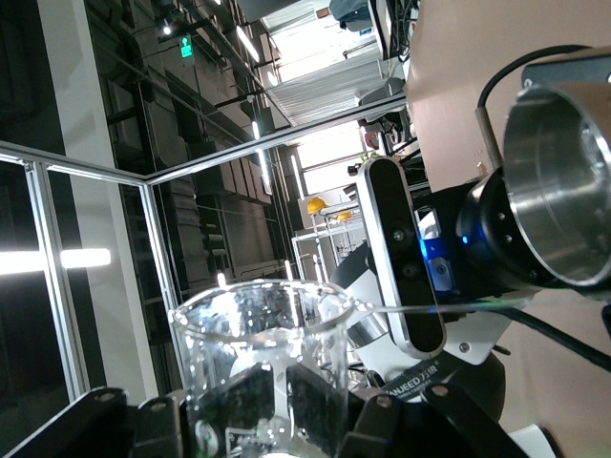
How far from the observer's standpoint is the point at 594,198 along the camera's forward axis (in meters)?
0.128

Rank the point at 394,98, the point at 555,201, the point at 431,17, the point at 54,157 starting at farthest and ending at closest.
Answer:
the point at 394,98 > the point at 54,157 > the point at 431,17 > the point at 555,201

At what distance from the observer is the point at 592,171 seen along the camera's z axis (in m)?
0.128

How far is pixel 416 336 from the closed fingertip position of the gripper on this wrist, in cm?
9.6

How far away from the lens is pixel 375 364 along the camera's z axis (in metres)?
0.292

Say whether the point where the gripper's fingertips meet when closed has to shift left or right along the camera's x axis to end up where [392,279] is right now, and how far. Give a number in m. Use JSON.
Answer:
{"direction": "right", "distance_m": 0.064}

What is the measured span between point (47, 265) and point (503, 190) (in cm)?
119.4

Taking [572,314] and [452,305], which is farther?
[572,314]

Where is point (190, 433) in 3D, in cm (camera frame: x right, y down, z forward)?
(-3.2, 5.6, 10.1)

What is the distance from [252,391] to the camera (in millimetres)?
94

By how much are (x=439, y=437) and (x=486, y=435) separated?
0.053 feet

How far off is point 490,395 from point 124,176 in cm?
155.8

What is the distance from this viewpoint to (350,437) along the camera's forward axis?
9.1 centimetres

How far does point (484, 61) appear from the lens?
582mm

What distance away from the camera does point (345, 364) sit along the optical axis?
10.7 cm

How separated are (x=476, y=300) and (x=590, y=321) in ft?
1.146

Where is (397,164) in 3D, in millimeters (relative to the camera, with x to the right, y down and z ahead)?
(59, -43, 244)

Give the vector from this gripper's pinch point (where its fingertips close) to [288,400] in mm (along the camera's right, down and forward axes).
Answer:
(6, -15, -68)

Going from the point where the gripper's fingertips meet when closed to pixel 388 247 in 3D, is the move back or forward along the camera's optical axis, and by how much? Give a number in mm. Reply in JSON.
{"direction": "forward", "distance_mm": 69}

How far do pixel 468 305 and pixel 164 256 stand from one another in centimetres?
150.8

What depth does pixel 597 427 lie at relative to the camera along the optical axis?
520 mm

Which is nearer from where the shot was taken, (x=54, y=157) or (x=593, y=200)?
(x=593, y=200)

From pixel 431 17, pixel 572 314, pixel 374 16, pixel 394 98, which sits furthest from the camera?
pixel 394 98

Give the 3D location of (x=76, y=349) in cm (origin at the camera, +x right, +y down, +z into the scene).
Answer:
(-65.6, 33.9, 104.0)

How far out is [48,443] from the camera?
8.3 cm

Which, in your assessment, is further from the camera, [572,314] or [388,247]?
[572,314]
